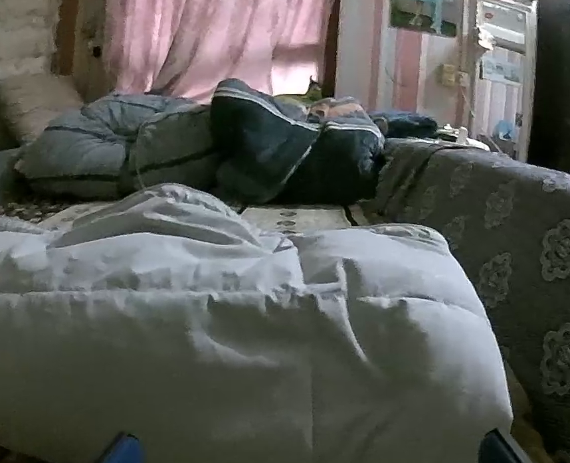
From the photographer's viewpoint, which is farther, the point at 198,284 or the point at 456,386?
the point at 198,284

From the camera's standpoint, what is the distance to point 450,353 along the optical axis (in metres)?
0.210

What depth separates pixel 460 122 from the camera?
7.396 ft

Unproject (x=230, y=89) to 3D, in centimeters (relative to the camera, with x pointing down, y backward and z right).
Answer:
(-49.2, -133.5, -18.5)

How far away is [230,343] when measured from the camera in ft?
0.738

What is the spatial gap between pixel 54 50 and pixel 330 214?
207.7 cm

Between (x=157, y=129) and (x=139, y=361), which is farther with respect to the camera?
(x=157, y=129)

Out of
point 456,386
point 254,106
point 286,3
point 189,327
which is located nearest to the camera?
point 456,386

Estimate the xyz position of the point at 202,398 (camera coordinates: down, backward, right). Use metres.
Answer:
(0.092, -0.212, -0.047)

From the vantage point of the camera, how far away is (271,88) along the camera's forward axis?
2.335 meters

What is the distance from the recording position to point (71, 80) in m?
2.146

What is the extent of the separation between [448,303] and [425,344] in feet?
0.152

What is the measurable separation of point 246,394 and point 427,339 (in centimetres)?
10.9

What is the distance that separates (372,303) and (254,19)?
225.1 cm

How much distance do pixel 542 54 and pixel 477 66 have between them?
0.568 metres

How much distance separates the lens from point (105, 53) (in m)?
2.133

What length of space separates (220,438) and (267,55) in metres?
2.293

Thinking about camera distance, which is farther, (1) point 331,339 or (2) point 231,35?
(2) point 231,35

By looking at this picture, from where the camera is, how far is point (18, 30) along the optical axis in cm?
170.5

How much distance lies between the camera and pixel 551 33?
2039mm

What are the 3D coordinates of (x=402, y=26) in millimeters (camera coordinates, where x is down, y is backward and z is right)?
(-1231, -2120, 648)

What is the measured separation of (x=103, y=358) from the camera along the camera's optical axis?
0.220 m

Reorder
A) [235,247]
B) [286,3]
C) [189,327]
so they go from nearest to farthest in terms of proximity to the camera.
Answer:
[189,327], [235,247], [286,3]
